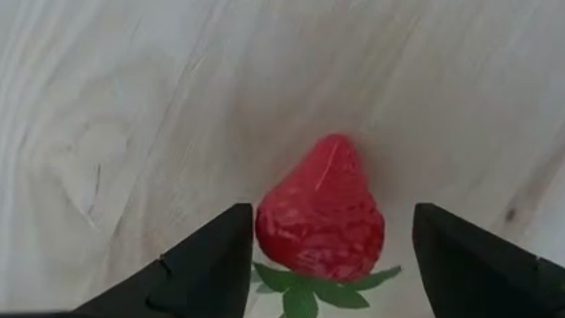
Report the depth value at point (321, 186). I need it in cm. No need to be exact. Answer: Maybe 10 centimeters.
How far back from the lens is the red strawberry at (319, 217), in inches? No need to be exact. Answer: That's 4 inches.
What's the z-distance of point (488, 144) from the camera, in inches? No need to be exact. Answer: Its depth is about 4 inches.
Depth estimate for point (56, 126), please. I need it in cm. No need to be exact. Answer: Roughly 12 centimeters.
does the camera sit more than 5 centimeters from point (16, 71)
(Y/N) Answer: Y
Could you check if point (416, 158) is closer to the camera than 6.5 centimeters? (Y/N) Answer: N
